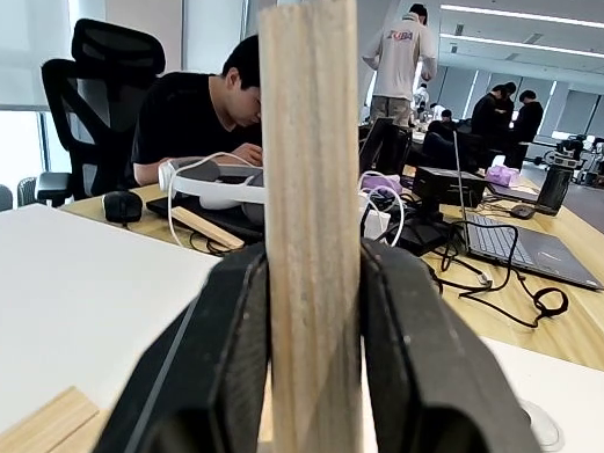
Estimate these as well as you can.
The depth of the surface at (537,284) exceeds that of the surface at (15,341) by 299 millimeters.
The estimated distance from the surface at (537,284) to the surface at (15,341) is 750 millimeters.
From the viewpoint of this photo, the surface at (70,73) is 1255 millimeters away.
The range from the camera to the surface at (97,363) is 316 millimeters.
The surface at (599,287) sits 637 millimeters from the camera.
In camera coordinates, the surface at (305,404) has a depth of 86 millimeters.
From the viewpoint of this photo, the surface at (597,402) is 350 millimeters away.
